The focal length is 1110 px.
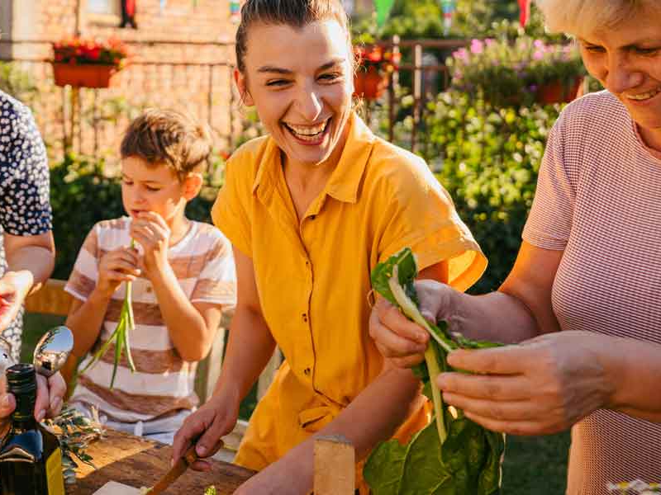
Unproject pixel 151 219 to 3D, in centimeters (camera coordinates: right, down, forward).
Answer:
(-49, -8, 302)

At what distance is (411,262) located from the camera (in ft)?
5.28

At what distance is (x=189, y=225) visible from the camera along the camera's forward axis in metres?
3.34

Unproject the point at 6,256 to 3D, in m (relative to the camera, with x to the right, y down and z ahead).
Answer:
(-0.92, 0.02, 3.08)

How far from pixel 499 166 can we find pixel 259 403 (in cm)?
430

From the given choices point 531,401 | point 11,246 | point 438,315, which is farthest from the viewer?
point 11,246

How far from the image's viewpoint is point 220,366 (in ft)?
11.2

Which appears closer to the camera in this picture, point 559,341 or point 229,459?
point 559,341

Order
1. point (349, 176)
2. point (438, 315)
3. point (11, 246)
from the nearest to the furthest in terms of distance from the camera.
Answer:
point (438, 315), point (349, 176), point (11, 246)

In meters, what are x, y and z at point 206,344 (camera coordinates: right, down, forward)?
(-0.35, 0.28, 3.12)

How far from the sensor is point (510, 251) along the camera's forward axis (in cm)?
585

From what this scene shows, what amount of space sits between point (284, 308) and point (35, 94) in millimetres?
6505

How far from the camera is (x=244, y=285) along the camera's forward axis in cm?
246

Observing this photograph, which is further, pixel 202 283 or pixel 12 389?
pixel 202 283

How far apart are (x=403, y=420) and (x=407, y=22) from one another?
54.7 ft

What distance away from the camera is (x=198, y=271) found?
127 inches

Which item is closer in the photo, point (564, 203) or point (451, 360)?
point (451, 360)

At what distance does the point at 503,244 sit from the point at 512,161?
80 centimetres

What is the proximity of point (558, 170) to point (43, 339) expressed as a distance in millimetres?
967

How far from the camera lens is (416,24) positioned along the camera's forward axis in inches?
722

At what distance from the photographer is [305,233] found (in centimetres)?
221

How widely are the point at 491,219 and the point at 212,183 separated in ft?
6.86

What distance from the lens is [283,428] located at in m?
2.34
